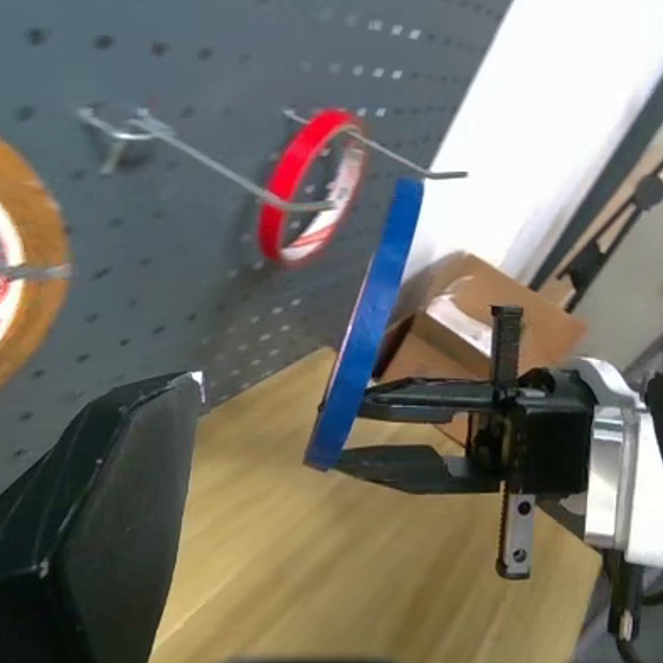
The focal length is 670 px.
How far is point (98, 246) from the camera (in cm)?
26.7
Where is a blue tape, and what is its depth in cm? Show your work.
Pixel: (359, 350)
Opposite edges: (320, 469), (416, 180)
Span in the image = √((416 − 320)² + (469 − 180)²) = 305 px
Real span ≈ 11.7 cm
Depth = focal length × real span / span in the image = 670 × 11.7 / 305 = 25.7 cm
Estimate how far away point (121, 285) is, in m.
0.296
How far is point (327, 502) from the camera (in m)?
0.444
